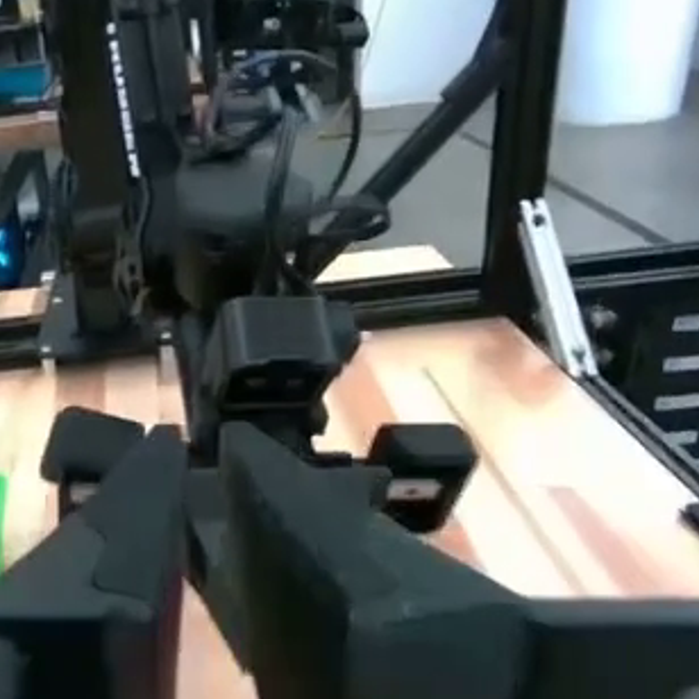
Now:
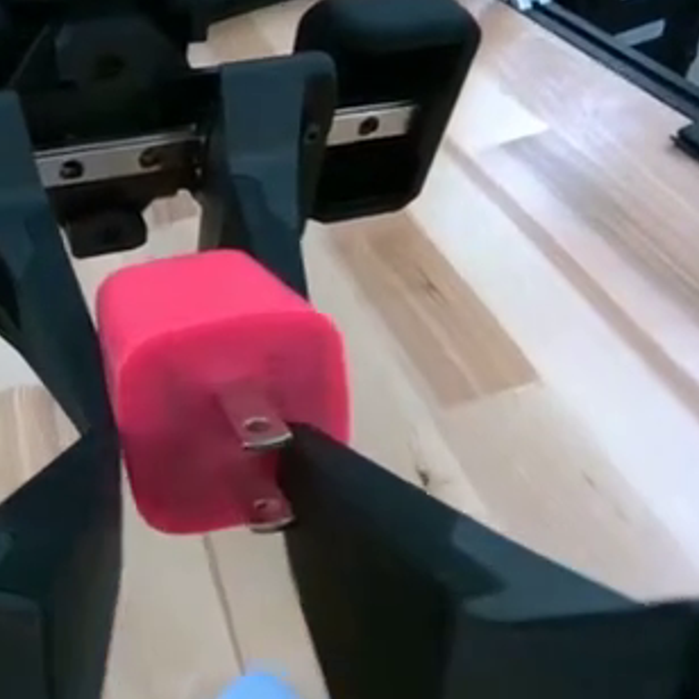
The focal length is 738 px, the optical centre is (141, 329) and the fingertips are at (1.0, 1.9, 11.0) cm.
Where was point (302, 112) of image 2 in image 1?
[370, 499]
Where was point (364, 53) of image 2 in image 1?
[409, 464]
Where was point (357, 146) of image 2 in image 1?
[405, 501]
